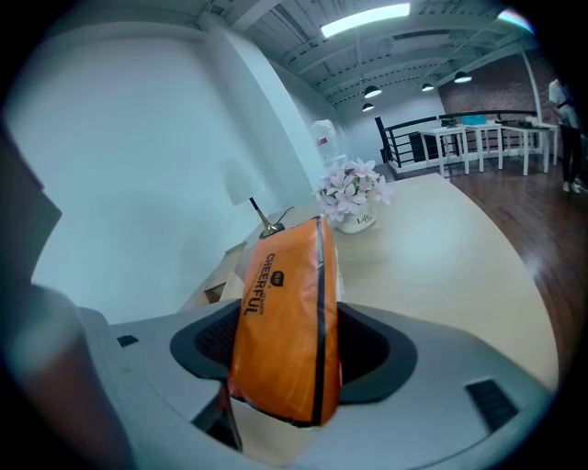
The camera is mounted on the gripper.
In terms of distance to the camera, which is greater: the tissue pack seen at x=284, y=311 or the spot at pixel x=185, y=184?
spot at pixel x=185, y=184
How far is the spot at pixel x=388, y=170 from me, looking through this camera in m? Digits only.
2.847
Work out how far the spot at pixel x=260, y=129 is from the camera's viewpoint. [m] Digits only.
0.923
Estimate the camera's range to the spot at pixel x=163, y=243. [m] Digits only.
0.466
How far away does the spot at pixel x=377, y=139 sit from the point where this was shot in m? Digits only.
3.723
How far into the scene is the spot at pixel x=248, y=197, counting from the camera in m? Digits only.
0.514
Can you tell how far the spot at pixel x=300, y=148 is from the camera in m? Digits only.
1.024
Report the point-to-point distance between the spot at pixel x=260, y=129 and the spot at pixel x=300, y=148. [m] Digits only.
0.351
